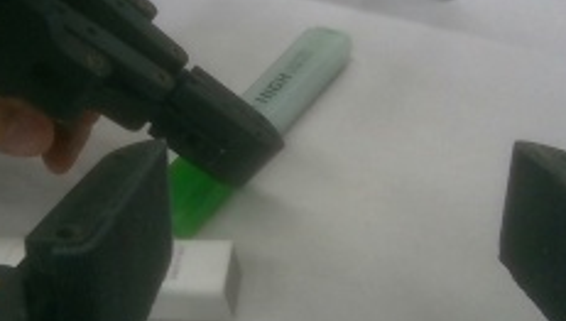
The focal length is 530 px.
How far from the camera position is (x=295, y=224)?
191mm

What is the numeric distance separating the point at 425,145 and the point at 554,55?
0.081 m

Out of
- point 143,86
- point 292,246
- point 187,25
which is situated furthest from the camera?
point 187,25

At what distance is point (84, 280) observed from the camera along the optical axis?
67 mm

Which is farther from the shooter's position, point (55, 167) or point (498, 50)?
point (498, 50)

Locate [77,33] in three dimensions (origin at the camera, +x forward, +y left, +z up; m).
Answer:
(0.146, 0.057, 0.035)

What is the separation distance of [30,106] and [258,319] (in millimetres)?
94

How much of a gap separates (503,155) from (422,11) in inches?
4.06

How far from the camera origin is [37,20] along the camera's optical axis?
134mm

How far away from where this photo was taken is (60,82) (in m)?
0.141

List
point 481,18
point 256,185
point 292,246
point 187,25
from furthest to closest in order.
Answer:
point 187,25 > point 481,18 > point 256,185 > point 292,246

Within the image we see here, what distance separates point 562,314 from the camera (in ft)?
0.273

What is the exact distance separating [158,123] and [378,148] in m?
0.087

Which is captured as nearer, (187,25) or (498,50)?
(498,50)

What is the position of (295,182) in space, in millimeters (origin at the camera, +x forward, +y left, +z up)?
(204, -5, -8)

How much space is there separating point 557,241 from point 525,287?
0.044 feet

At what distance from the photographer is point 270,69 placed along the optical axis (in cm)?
23.1

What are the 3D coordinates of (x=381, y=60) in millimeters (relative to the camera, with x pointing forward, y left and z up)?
(247, -46, 47)

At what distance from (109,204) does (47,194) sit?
0.159m

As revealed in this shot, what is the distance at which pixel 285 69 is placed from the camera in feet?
0.746

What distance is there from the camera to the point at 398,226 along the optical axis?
0.184m

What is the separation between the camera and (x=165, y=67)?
18.0cm

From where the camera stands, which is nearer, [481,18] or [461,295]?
[461,295]
